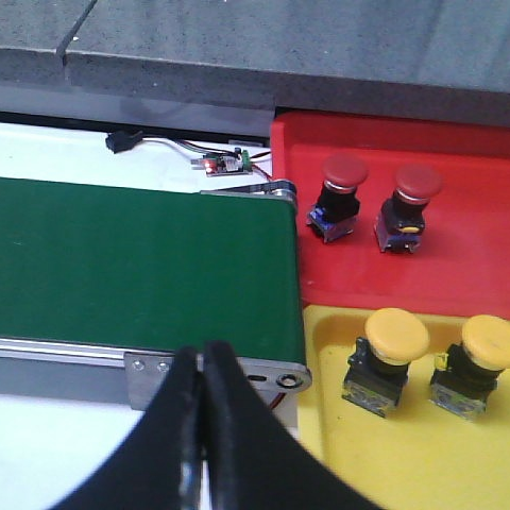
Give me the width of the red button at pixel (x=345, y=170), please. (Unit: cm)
3.4 centimetres.
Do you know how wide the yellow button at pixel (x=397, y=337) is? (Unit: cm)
3.5 centimetres.
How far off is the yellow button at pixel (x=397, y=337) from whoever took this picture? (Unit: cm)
31.8 centimetres.
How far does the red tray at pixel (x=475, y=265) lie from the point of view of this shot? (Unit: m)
0.457 metres.
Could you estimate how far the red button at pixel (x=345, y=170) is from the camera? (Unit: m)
0.426 metres.
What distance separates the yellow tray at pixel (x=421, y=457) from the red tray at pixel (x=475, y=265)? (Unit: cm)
19.1 centimetres.
